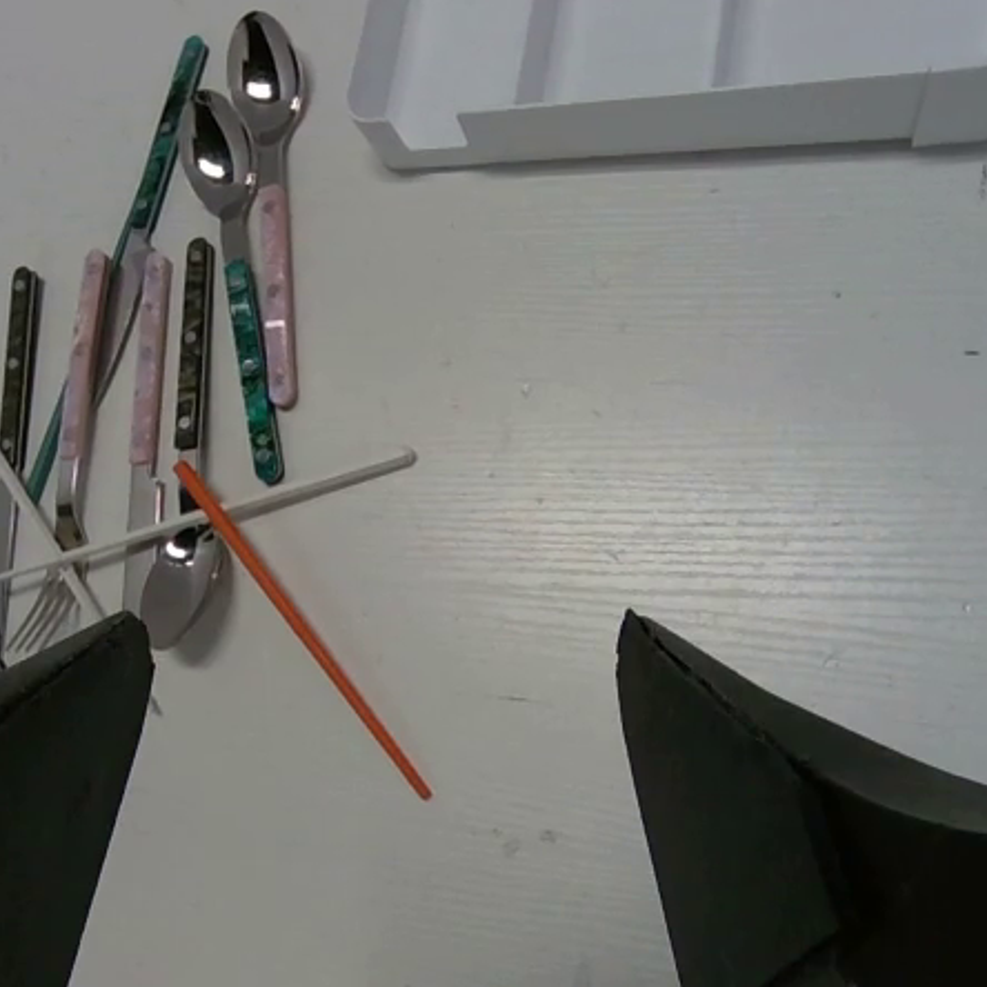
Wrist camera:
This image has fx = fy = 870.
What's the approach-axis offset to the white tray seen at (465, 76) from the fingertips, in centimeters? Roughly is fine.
The white tray seen at (465, 76): 35 cm.
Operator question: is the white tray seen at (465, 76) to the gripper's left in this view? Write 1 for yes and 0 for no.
0
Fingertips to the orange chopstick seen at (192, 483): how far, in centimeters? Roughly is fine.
My estimate: 27 cm.
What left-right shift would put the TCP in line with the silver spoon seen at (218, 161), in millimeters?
Probably 96 mm to the left.
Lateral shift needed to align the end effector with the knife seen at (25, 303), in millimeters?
For the knife seen at (25, 303): 211 mm to the left.
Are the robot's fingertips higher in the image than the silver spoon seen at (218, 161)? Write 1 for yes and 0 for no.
0.
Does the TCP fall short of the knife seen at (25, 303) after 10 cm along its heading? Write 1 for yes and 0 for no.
1
